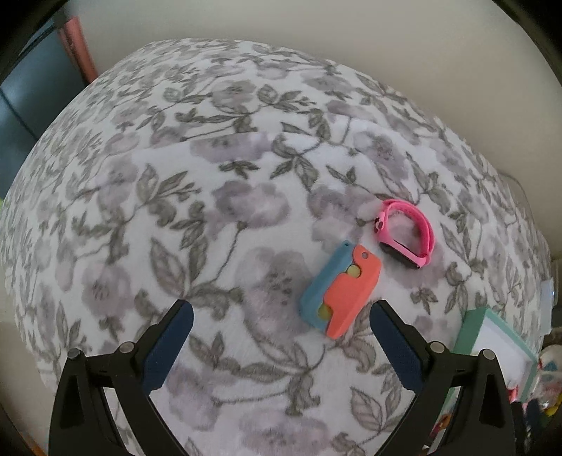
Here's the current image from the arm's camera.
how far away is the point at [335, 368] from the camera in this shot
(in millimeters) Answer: 148
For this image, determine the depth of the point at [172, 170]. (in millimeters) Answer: 193
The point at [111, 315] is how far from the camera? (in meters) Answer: 0.147
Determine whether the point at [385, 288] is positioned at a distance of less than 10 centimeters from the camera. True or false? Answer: false
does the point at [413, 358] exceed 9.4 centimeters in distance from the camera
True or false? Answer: false
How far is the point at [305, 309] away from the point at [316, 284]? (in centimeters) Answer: 2.0
